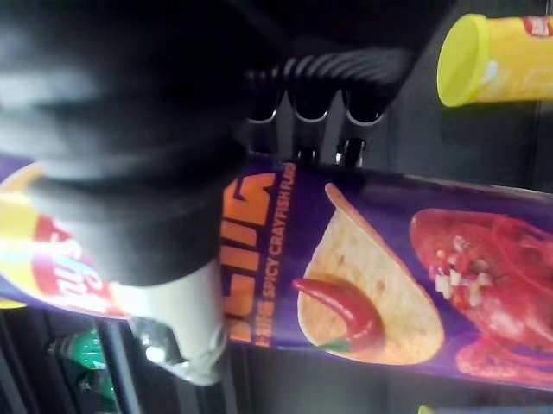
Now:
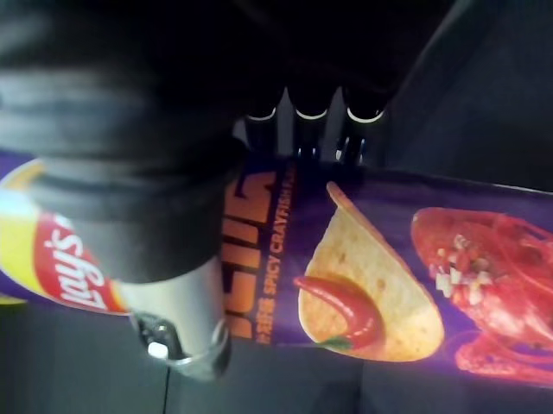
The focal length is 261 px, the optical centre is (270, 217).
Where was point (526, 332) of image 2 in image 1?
moved
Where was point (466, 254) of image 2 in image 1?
moved
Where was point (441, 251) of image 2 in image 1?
moved
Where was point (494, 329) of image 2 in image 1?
moved
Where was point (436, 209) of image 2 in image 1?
moved
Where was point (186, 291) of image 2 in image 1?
moved
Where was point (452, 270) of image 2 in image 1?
moved
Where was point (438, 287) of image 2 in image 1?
moved
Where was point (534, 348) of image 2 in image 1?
moved
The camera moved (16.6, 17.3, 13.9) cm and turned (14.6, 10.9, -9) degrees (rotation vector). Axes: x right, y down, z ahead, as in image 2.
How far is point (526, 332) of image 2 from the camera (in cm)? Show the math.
Same point in image 1: it moved, so can't triangulate
Depth ≈ 7.9 cm
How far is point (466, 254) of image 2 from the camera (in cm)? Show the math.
Same point in image 1: it moved, so can't triangulate
Depth ≈ 8.1 cm
